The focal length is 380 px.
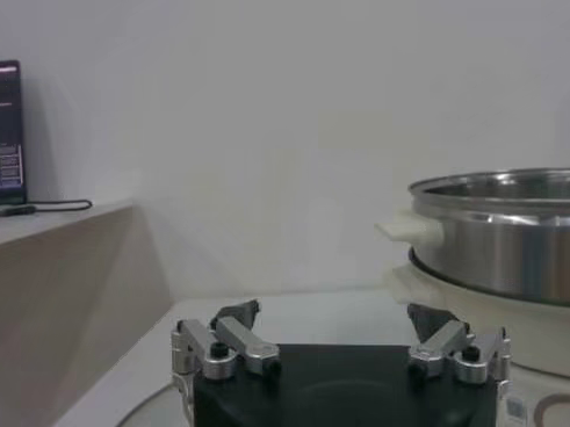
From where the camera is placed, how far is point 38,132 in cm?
76.0

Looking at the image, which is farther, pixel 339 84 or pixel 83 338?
pixel 83 338

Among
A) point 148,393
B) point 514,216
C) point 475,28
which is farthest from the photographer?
point 475,28

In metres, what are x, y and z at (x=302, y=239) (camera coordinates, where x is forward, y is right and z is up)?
(0.710, 0.034, -0.048)

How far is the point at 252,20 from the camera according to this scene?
2.145ft

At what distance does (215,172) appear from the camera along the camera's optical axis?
2.336ft

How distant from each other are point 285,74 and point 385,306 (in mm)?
426

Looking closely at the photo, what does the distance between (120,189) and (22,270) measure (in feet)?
0.916

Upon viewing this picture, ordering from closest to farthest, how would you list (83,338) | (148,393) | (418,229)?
1. (418,229)
2. (148,393)
3. (83,338)

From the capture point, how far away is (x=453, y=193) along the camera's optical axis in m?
0.445

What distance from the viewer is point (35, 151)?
768 mm

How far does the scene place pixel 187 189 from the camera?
0.728 meters

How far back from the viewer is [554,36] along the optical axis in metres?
0.578

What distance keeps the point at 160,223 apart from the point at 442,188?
52.6cm

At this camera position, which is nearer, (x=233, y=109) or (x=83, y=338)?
(x=233, y=109)

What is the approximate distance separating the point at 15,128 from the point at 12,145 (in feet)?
0.104

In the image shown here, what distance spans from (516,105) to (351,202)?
322 millimetres

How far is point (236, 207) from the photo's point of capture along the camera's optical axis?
0.718 meters

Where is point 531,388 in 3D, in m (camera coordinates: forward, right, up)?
(0.260, 0.179, -0.127)

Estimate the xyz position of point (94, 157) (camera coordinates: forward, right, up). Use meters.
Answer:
(0.748, -0.354, 0.105)

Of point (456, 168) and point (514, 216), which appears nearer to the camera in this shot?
point (514, 216)

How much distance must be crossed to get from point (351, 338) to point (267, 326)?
5.55 inches

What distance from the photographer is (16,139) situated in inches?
28.61
